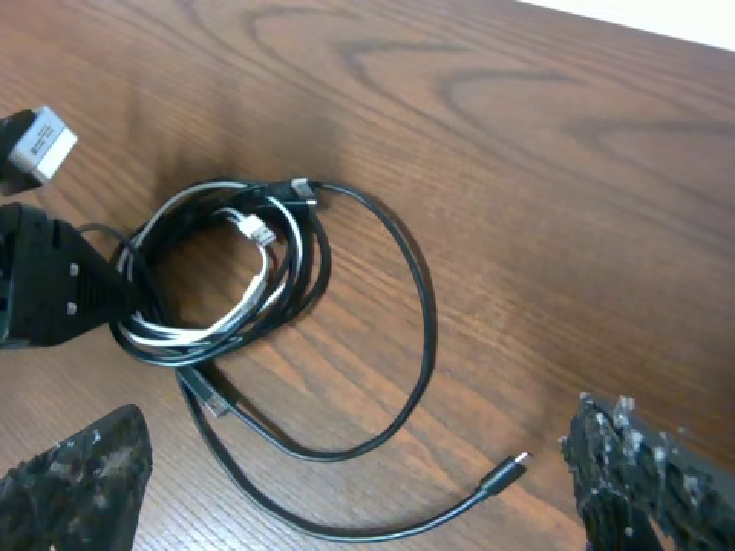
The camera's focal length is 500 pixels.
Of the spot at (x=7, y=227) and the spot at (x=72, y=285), the spot at (x=7, y=227) is higher.
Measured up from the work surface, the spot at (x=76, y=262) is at 8 cm.
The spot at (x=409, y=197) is 0 cm above the work surface.
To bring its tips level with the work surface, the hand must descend 19 cm.
